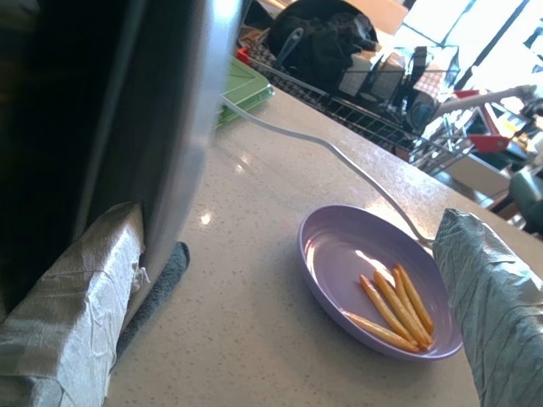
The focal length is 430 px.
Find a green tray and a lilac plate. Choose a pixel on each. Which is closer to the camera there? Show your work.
Green tray: pixel (249, 92), depth ≈ 61.4 cm
Lilac plate: pixel (352, 245), depth ≈ 48.6 cm
Comparison: 48.6 < 61.4
Closer: lilac plate
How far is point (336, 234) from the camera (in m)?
0.480
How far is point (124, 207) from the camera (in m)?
0.124
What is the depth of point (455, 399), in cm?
39.0
